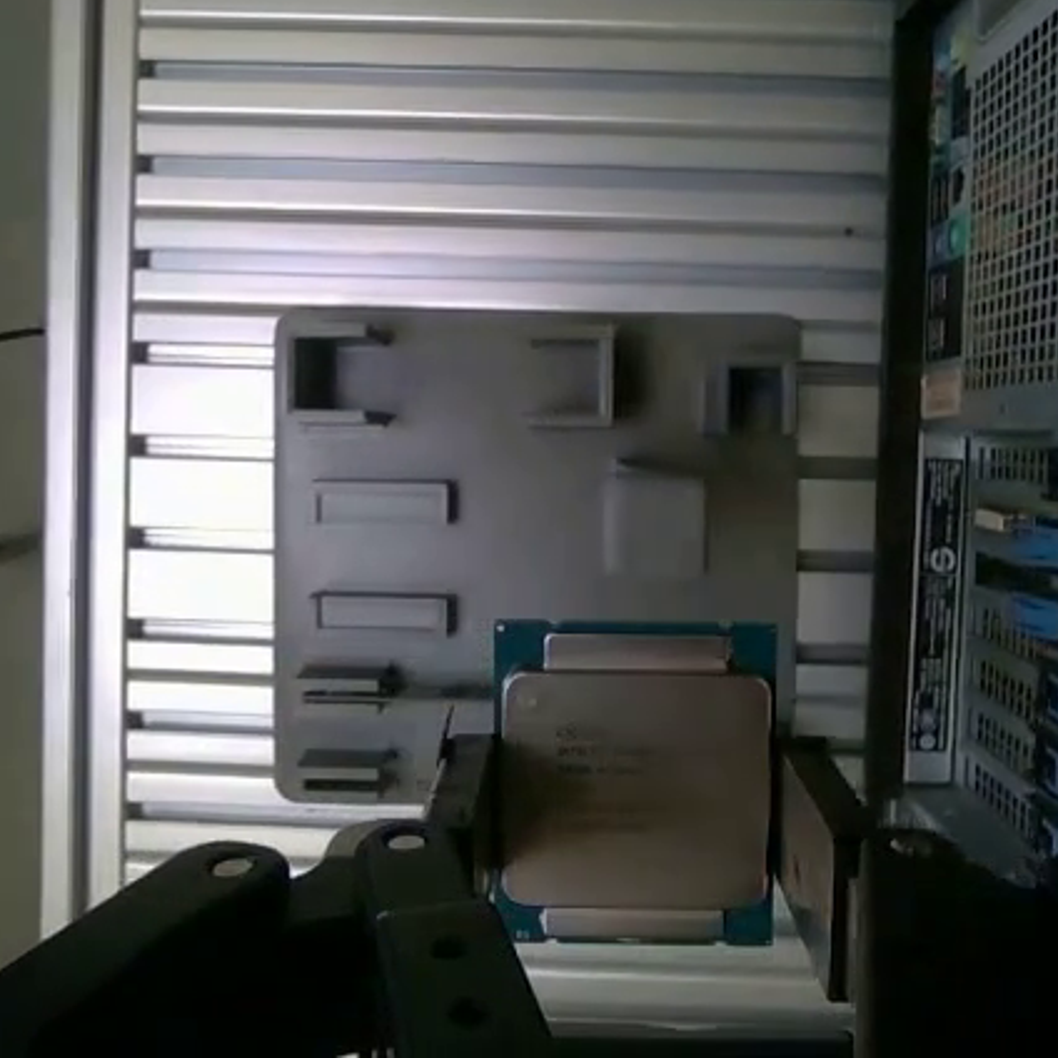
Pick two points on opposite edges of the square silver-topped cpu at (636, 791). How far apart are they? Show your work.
True size ≈ 3.8 cm
Endpoints: (636, 672), (636, 909)
Size in pixels = 909 - 672 = 237 px
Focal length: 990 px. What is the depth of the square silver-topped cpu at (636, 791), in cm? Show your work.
Depth = focal length × true size / size in pixels = 990 × 3.8 / 237 = 15.9 cm
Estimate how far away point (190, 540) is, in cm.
42.2
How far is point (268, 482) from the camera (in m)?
0.419
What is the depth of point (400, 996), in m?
0.083
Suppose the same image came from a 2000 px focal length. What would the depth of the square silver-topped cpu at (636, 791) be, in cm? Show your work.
Depth = focal length × true size / size in pixels = 2000 × 3.8 / 237 = 32.1 cm
